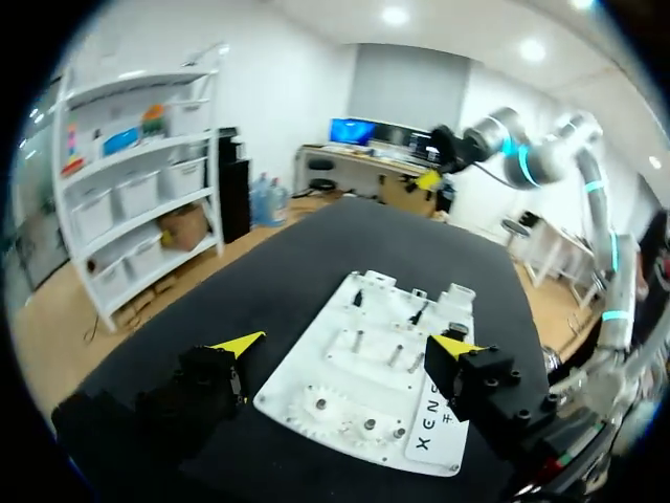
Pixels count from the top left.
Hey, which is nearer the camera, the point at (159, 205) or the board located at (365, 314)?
The board located at (365, 314) is in front.
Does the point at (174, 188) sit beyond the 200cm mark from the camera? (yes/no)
no
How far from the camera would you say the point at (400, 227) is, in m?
Approximately 0.680m.
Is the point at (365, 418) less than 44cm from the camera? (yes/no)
yes
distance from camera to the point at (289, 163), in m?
It's 2.466m away.
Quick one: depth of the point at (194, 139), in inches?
It's roughly 39.4in from the lens.
